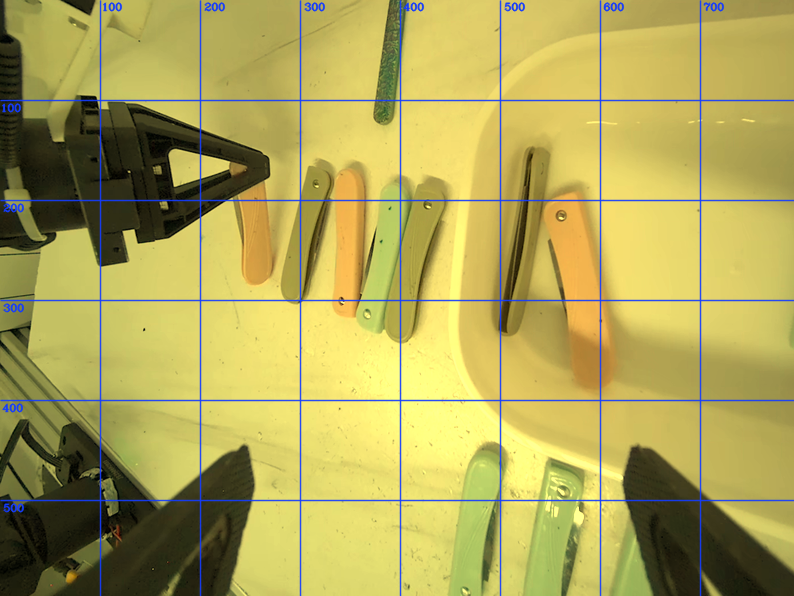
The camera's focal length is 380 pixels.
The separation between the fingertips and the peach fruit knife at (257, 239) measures 273mm.
